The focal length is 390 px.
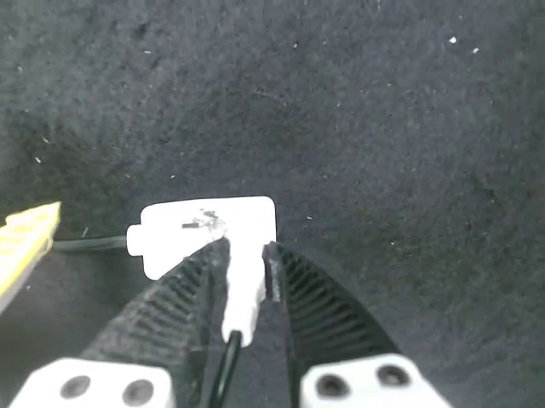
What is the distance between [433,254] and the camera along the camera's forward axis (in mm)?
147

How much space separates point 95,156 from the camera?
134 mm

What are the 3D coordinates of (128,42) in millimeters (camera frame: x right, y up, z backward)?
(-43, 49, -120)

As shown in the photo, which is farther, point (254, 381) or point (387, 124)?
point (254, 381)

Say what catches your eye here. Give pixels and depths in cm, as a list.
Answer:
- white plug (243, 297): 12.2 cm
- socket (180, 234): 14.1 cm

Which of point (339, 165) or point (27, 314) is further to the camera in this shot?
point (27, 314)

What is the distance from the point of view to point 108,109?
12.8 centimetres

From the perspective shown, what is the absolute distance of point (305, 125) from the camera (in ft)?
0.418

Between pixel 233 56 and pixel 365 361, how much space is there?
93mm

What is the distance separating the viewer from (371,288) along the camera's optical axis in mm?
149

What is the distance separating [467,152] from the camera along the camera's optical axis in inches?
5.33

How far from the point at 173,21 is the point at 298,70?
0.041 m

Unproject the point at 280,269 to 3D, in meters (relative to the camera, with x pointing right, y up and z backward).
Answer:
(0.004, -0.022, -0.118)

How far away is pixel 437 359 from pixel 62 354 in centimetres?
15.9

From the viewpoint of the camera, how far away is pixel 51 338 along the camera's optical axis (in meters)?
0.165

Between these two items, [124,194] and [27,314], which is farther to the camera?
[27,314]

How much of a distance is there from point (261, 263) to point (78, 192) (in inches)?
2.78

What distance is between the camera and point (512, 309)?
0.152 m
